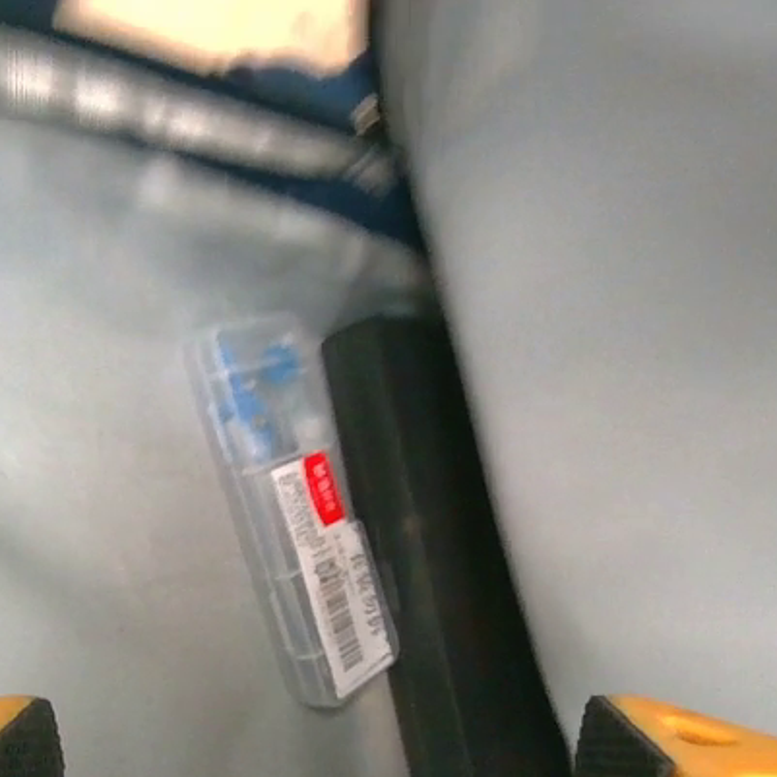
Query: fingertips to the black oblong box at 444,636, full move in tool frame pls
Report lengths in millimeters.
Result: right: 41mm; down: 93mm; forward: 129mm
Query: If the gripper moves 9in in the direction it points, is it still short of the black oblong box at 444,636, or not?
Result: no
